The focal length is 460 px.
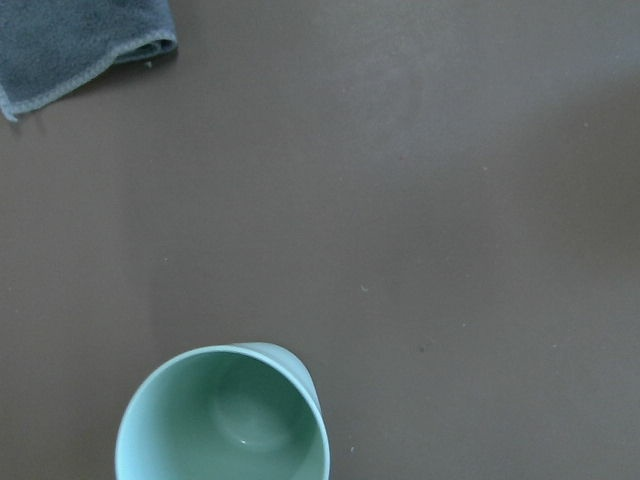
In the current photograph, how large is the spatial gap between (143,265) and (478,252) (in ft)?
0.593

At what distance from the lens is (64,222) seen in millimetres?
256

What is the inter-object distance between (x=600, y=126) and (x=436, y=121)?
0.087m

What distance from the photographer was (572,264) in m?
0.243

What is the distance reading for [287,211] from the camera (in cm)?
25.1

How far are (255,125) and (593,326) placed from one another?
0.685 ft

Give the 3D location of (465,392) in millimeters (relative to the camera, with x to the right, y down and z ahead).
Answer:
(75, 80, 240)

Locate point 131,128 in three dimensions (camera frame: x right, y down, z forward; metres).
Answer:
(-0.106, -0.062, 0.259)

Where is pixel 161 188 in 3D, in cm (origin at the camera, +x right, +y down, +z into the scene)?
(-8.8, -2.8, 25.5)

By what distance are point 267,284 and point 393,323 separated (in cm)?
7.0

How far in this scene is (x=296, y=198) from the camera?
25.2 centimetres

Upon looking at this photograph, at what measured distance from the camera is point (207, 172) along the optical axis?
0.836ft

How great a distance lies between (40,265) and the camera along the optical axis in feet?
0.837

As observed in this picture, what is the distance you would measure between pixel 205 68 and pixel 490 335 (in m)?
0.213

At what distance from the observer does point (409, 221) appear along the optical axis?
0.248 metres

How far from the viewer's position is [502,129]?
249mm

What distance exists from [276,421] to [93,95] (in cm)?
20.7

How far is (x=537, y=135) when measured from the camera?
0.248 m
